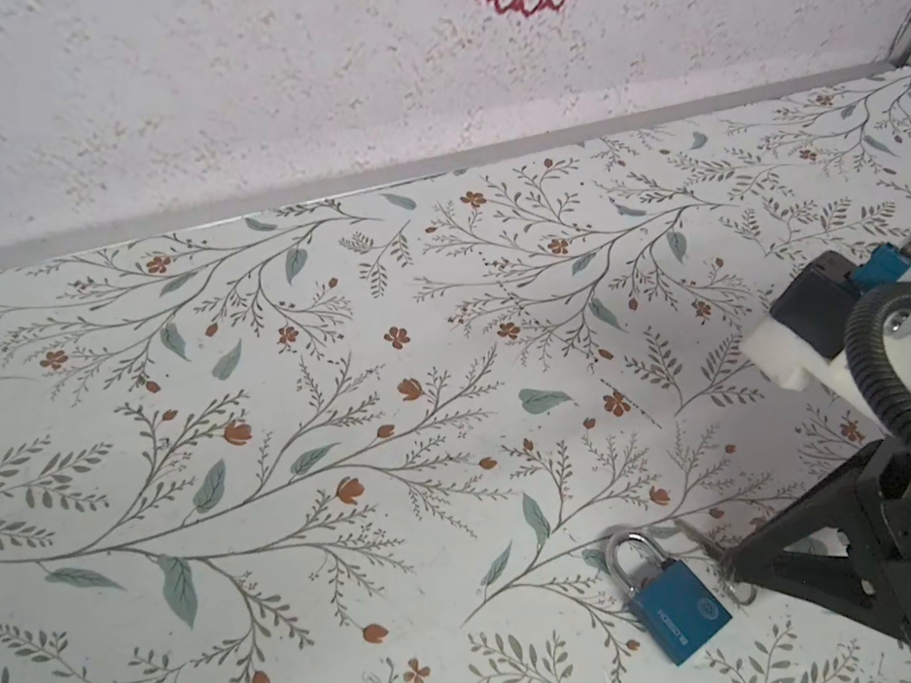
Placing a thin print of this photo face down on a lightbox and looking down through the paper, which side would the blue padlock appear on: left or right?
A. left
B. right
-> A
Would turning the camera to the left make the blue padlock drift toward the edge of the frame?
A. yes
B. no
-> A
